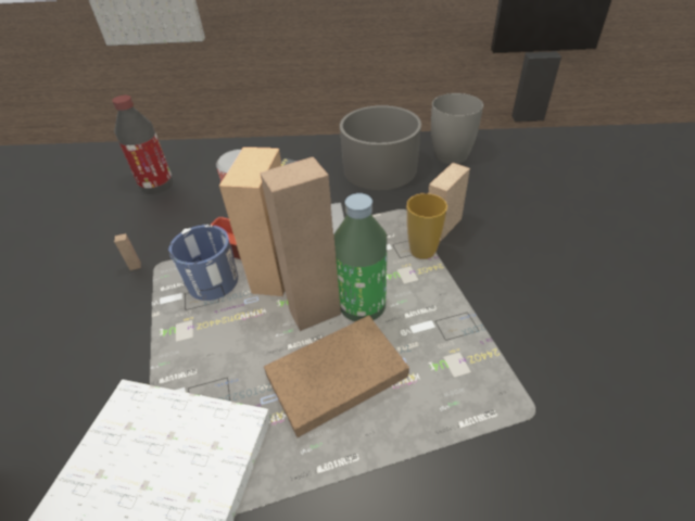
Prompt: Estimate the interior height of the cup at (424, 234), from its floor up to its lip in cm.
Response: About 9 cm.

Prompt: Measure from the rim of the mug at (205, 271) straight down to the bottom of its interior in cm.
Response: About 7 cm.

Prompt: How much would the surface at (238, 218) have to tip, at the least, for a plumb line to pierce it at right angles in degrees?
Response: About 90°.

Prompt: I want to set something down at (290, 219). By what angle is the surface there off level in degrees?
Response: About 90°.

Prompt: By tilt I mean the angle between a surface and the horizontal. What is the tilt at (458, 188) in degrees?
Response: About 89°.

